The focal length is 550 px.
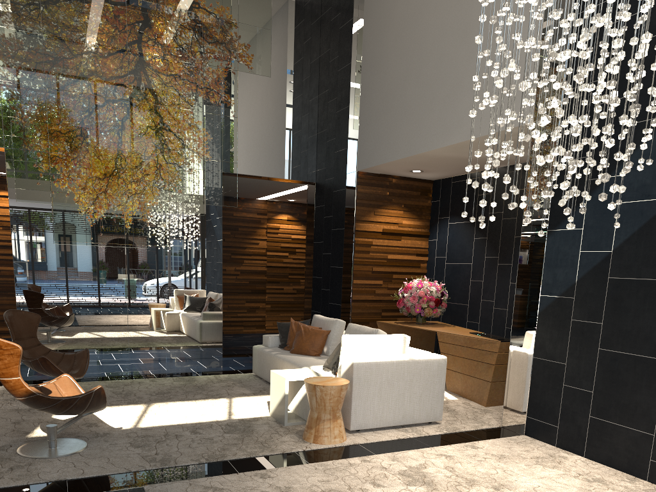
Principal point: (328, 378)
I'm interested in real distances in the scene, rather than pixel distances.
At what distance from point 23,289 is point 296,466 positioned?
5366 mm

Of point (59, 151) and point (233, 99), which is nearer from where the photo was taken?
point (59, 151)

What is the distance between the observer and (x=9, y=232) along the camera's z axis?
9.66 m

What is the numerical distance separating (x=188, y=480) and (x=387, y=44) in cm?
598

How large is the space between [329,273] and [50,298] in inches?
158

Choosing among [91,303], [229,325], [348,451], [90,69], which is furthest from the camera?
[229,325]

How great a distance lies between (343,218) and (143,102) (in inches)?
119

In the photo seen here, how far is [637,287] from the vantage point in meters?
4.09

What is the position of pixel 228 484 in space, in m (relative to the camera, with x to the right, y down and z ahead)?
(-0.68, 0.72, 3.74)

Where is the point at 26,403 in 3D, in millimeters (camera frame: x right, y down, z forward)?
(-2203, 179, 4037)

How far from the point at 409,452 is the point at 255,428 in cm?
143

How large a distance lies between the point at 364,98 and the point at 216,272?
10.6 feet

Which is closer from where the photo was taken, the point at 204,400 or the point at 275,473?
the point at 275,473

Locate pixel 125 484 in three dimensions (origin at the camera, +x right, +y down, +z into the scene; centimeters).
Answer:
(-136, 71, 370)

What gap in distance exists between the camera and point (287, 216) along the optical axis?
1182 centimetres

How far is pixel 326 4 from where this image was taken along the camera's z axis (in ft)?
27.0

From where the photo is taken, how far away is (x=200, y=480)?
150 inches

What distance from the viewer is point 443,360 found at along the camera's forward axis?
17.3 feet

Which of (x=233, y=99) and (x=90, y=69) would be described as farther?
(x=233, y=99)

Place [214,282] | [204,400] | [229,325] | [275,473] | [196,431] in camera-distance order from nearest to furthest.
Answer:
[275,473] < [196,431] < [204,400] < [214,282] < [229,325]

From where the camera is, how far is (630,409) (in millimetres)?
4197

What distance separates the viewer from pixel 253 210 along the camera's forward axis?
11.5 m

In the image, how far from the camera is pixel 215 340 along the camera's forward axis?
8.67 m
